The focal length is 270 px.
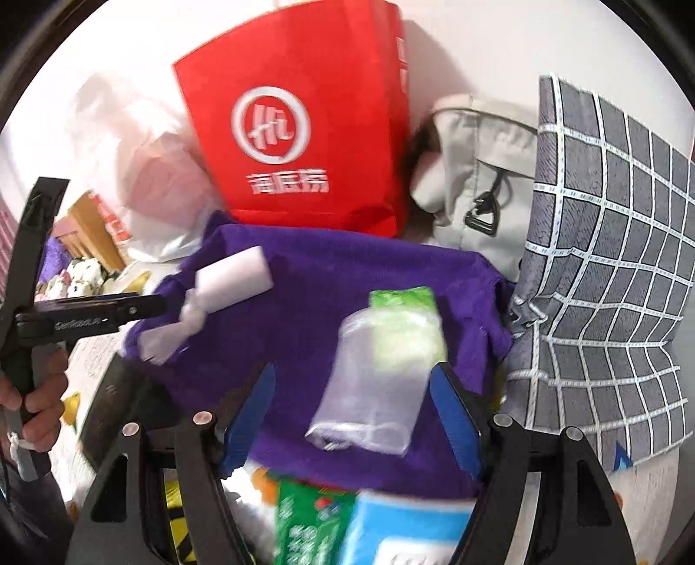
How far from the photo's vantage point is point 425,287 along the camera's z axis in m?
0.23

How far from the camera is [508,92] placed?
20.5 cm

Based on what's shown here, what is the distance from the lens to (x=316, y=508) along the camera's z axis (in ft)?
0.48

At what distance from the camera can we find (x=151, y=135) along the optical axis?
0.760 feet

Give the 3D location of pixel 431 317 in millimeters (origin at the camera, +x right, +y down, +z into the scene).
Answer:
(62, 17, 204)

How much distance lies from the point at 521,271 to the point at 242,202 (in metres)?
0.31

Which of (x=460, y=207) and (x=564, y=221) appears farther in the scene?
(x=460, y=207)

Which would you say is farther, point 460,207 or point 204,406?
point 460,207

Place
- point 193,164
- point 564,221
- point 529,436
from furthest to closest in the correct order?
point 193,164 > point 564,221 > point 529,436

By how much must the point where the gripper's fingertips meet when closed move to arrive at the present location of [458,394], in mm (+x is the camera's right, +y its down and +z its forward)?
(35, -2, -45)

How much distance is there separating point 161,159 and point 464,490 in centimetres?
45.6

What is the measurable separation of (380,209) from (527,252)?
5.82 inches

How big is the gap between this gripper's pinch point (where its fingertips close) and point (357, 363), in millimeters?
72

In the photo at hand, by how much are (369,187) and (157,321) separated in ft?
0.89

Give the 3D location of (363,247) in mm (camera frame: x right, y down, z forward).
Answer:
(11, -48, 271)

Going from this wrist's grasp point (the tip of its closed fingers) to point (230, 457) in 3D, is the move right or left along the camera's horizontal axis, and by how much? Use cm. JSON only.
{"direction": "left", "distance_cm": 3.7}

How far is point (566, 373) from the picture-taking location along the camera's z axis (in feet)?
0.54

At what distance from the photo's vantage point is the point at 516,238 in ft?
0.68

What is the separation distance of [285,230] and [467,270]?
0.659 feet

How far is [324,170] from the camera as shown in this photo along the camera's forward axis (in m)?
0.24

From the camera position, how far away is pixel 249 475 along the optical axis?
168mm

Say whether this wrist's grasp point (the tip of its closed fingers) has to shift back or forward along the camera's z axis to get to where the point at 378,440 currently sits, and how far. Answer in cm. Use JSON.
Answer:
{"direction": "forward", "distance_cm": 2.7}

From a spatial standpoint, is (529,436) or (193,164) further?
(193,164)

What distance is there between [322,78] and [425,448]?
28.8cm

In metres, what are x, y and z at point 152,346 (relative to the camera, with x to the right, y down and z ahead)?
(-0.189, 0.048, 0.198)

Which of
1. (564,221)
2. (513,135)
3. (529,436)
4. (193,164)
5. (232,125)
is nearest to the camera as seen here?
(529,436)

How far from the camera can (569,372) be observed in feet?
0.54
